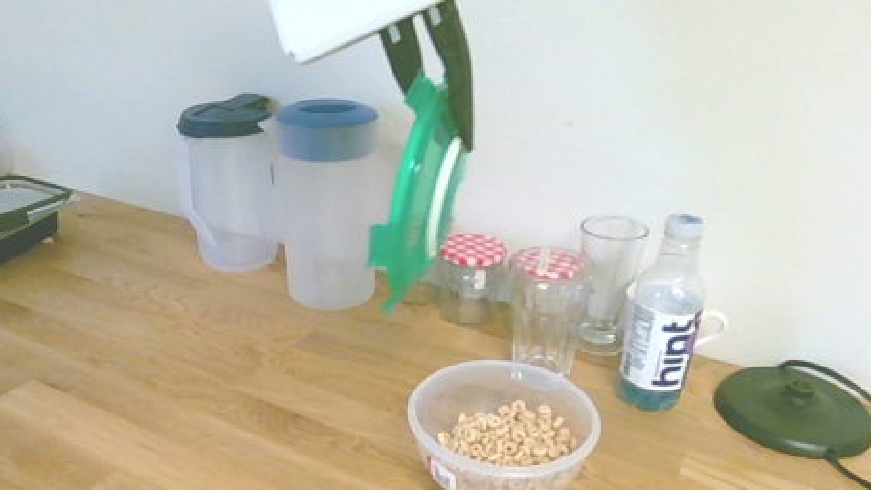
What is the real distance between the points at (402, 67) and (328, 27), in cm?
5.9
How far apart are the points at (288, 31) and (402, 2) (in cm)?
9.0
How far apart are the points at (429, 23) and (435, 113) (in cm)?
5.9
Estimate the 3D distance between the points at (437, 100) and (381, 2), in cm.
7.4
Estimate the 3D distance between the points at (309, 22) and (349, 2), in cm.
3.4
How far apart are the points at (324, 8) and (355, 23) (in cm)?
2.5
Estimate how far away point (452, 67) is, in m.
0.508
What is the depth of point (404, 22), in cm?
50.7
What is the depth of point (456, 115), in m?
0.521
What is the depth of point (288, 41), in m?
0.537
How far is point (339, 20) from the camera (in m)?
0.516
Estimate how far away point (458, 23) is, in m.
0.511
